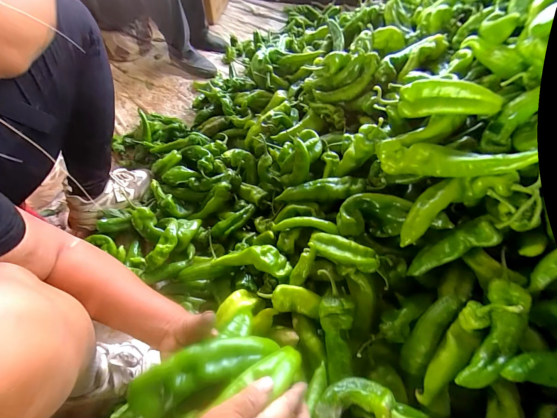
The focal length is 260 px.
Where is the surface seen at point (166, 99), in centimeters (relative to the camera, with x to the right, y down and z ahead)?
(-48.4, -47.3, 110.9)

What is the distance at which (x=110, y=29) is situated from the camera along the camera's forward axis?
3.700ft

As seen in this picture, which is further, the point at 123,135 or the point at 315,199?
the point at 123,135

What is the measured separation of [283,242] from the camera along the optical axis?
20.26 inches

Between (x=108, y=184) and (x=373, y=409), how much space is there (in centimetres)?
73.9

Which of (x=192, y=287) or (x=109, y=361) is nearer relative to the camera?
(x=109, y=361)

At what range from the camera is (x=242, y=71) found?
1.14m

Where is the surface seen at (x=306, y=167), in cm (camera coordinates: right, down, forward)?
(5.8, -8.7, 53.4)

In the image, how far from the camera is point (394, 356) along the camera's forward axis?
40.2 centimetres

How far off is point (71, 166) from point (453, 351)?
32.27 inches

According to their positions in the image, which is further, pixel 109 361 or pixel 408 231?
pixel 109 361

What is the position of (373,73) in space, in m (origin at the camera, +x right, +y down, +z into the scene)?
(0.214, -0.305, 0.577)

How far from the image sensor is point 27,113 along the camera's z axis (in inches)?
16.40

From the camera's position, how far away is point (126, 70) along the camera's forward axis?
1.20 meters

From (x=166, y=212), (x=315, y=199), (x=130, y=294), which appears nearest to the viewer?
(x=130, y=294)

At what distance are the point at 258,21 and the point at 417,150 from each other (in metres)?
1.64

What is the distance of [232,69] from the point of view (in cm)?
113.6

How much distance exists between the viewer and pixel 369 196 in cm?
44.9

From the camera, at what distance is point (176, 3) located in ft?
3.20

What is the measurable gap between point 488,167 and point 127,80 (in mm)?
1358

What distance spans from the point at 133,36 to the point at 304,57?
924 millimetres

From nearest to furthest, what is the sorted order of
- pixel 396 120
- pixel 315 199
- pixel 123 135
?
1. pixel 396 120
2. pixel 315 199
3. pixel 123 135

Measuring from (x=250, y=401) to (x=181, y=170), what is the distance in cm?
60.8
